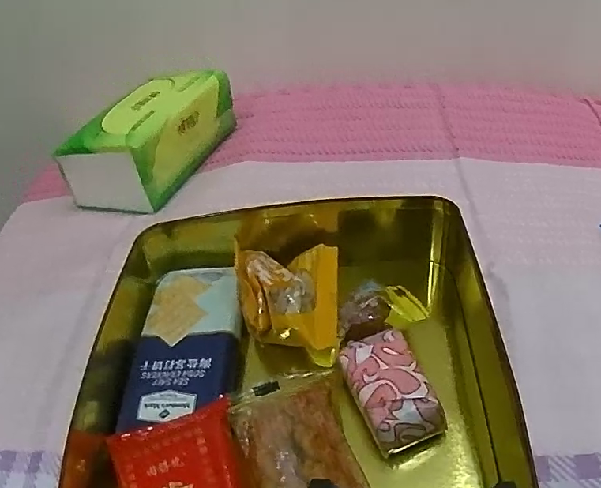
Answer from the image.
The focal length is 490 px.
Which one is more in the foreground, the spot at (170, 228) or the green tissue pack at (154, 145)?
spot at (170, 228)
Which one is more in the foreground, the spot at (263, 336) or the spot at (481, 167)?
spot at (263, 336)
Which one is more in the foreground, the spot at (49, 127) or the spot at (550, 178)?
spot at (550, 178)
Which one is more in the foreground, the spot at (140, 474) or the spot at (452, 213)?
spot at (140, 474)
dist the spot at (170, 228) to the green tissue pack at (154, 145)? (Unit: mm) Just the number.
109
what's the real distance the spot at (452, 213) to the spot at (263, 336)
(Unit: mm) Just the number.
113
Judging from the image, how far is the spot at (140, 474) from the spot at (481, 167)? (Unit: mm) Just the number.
309
